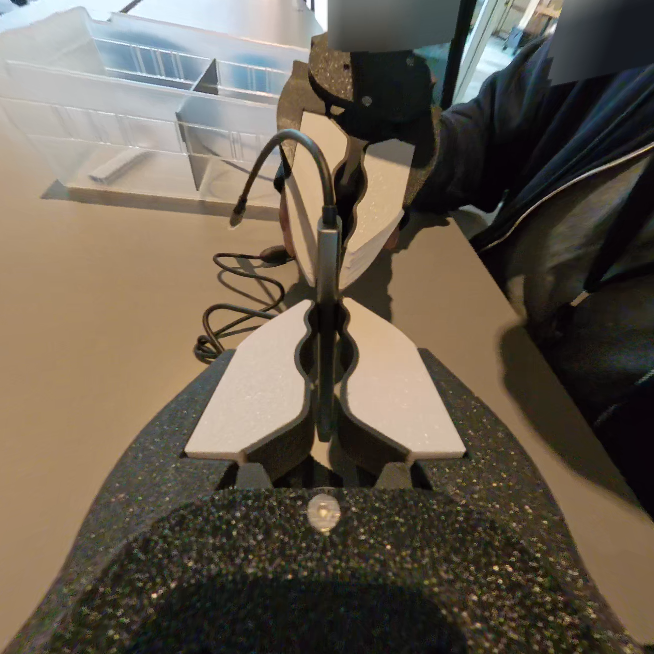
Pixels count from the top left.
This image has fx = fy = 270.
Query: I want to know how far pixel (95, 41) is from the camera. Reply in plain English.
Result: Pixel (95, 41) sits about 0.333 metres away.
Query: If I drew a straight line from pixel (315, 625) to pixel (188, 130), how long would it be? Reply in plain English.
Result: The distance is about 0.325 metres.
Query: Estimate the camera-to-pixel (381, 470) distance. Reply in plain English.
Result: Around 0.070 metres.
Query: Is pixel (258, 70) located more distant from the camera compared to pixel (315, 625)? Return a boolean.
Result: true
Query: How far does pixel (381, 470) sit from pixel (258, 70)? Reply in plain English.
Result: Approximately 0.493 metres.
